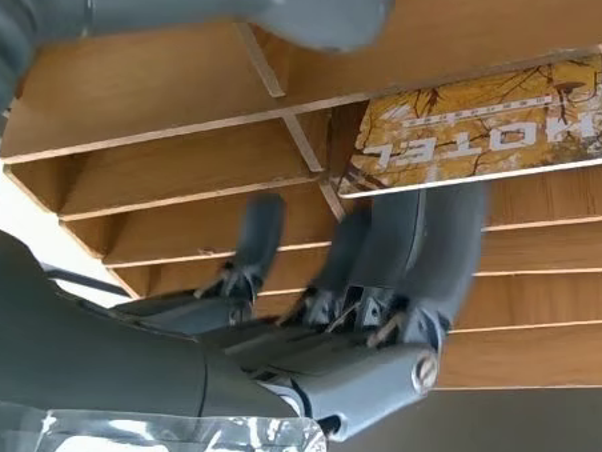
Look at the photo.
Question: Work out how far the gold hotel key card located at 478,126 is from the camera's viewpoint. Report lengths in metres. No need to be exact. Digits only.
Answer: 0.11

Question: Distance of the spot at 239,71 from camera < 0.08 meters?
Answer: no

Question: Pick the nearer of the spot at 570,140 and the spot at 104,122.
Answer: spot at 570,140

